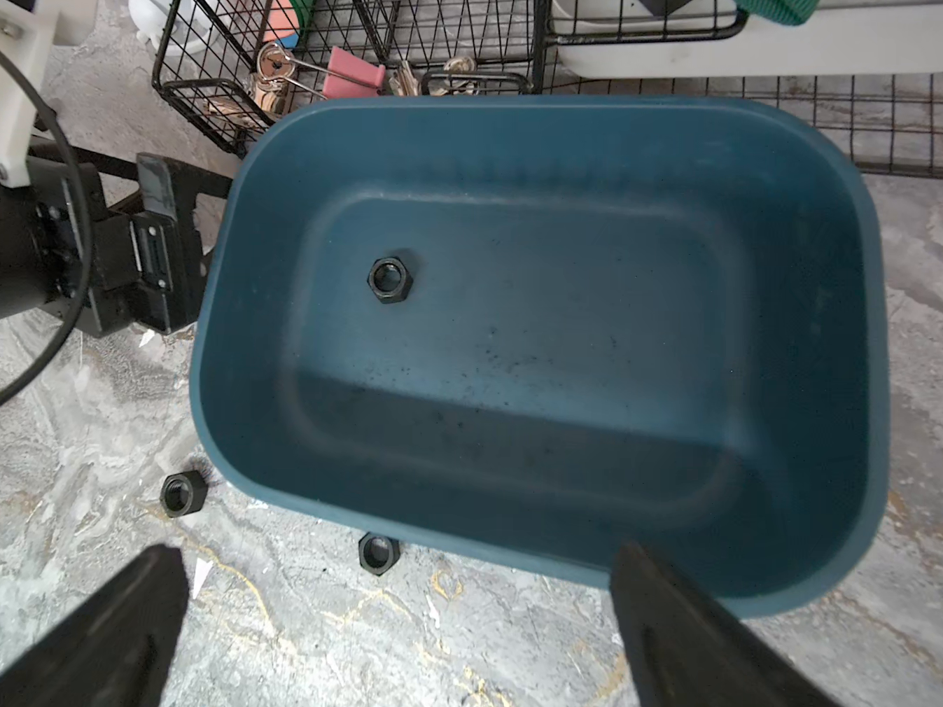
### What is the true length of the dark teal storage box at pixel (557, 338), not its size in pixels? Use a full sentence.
From one end to the other, the dark teal storage box at pixel (557, 338) is roughly 25.3 centimetres.

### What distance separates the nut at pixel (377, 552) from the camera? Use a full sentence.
The distance from the camera to the nut at pixel (377, 552) is 23.2 centimetres.

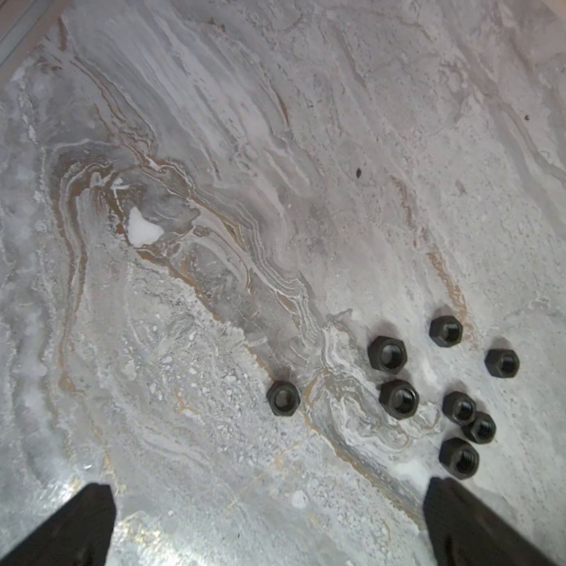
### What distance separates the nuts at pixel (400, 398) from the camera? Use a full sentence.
The distance from the camera to the nuts at pixel (400, 398) is 21.4 centimetres.

